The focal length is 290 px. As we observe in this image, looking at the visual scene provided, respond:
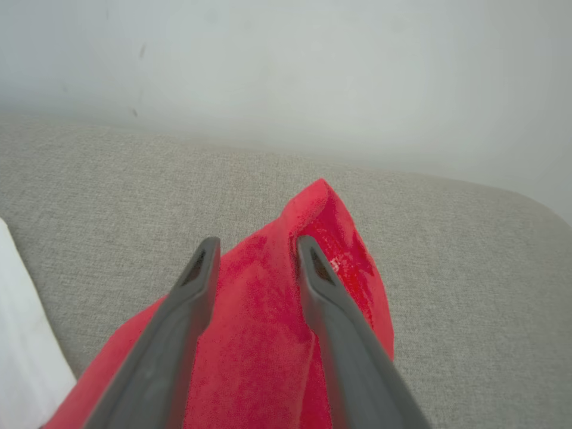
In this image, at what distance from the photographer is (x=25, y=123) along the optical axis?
0.806 feet

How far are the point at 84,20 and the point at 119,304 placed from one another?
0.338m

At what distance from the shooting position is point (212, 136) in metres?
0.440

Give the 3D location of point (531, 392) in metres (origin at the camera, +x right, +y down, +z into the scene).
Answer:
(0.162, 0.117, 0.183)

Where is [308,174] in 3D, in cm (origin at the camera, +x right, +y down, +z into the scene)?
(2.1, -3.7, 27.4)

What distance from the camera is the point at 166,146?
263mm

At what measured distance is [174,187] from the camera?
23.1 cm

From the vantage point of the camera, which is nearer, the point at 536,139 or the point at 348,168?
the point at 348,168

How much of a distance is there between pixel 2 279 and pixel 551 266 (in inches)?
16.58

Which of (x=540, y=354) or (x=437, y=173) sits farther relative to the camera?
(x=437, y=173)

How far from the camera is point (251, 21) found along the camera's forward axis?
1.068ft

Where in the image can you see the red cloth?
[329, 209]

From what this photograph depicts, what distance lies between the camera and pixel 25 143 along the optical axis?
230 millimetres

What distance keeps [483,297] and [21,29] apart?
0.545 m

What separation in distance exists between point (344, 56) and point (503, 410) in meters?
0.362

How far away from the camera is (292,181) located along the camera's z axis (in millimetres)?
263

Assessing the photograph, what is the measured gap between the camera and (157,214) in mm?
210
